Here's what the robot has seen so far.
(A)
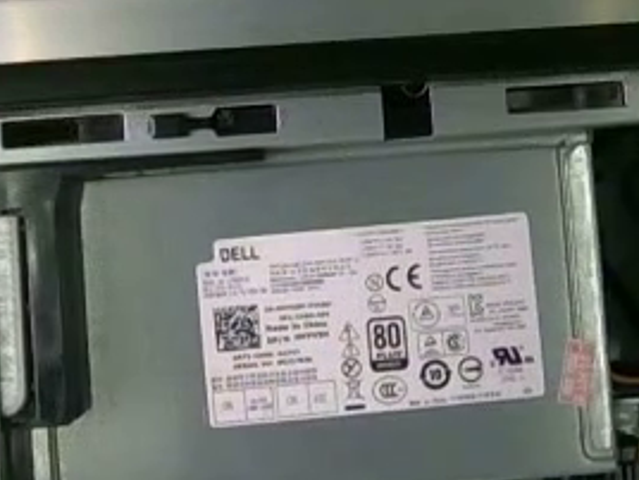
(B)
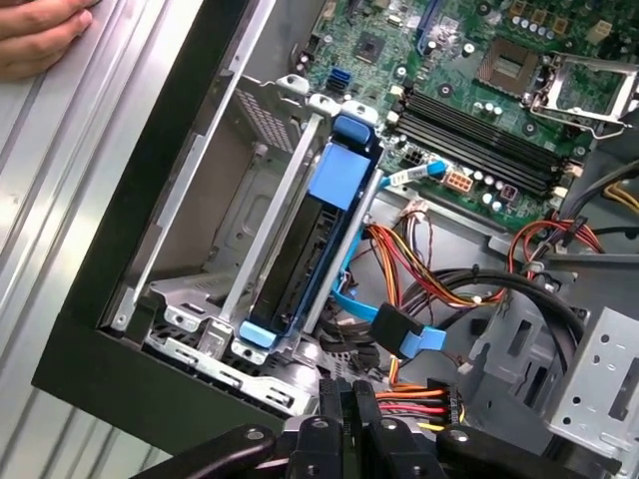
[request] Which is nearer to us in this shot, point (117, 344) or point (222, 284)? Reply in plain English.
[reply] Of point (117, 344) and point (222, 284), the one in front from the camera's view is point (117, 344).
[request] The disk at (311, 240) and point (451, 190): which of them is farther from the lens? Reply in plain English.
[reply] Of the disk at (311, 240) and point (451, 190), the camera is farther from point (451, 190).
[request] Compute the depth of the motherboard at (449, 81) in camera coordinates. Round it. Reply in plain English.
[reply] In this image, the depth of the motherboard at (449, 81) is roughly 32 cm.
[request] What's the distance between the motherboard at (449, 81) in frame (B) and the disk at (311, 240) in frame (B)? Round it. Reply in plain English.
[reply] distance from the motherboard at (449, 81) in frame (B) to the disk at (311, 240) in frame (B) is roughly 22 cm
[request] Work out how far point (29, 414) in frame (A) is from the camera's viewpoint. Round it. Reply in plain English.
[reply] The depth of point (29, 414) in frame (A) is 20 cm.
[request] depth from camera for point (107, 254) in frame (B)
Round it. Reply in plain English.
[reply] Point (107, 254) in frame (B) appears at a camera distance of 17 cm.
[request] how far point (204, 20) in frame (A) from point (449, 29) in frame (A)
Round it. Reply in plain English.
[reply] A straight line from point (204, 20) in frame (A) to point (449, 29) in frame (A) would be 10 cm long.
